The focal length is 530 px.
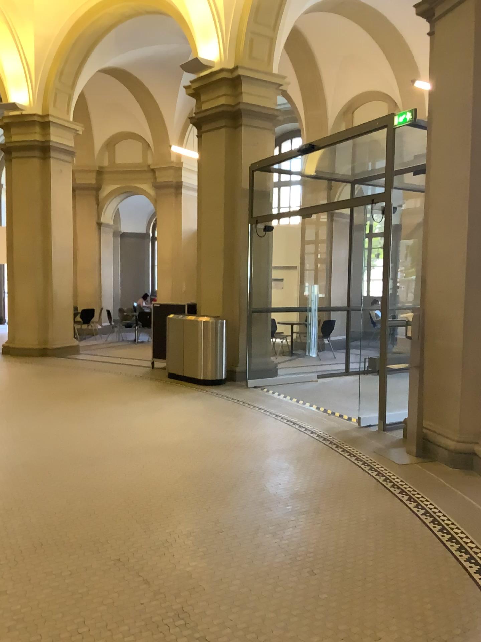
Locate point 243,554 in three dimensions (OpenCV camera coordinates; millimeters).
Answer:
(20, 1349, 3004)

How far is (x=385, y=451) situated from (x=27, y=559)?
123 inches

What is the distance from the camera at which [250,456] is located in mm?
4652

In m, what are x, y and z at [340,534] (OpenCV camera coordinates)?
(0.62, 1.35, 3.27)

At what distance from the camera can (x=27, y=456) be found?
4.52 metres

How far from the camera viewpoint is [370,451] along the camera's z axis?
483 centimetres

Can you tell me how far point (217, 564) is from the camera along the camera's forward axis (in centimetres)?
289

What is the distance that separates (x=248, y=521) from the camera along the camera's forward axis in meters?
3.41

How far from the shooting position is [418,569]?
114 inches

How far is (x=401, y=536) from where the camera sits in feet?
10.7

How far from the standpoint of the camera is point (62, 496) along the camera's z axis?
3.75m

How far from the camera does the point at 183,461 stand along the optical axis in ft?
14.7

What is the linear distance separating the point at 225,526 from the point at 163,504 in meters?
0.54

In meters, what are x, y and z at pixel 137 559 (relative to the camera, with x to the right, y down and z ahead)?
(-0.56, 1.35, 2.94)
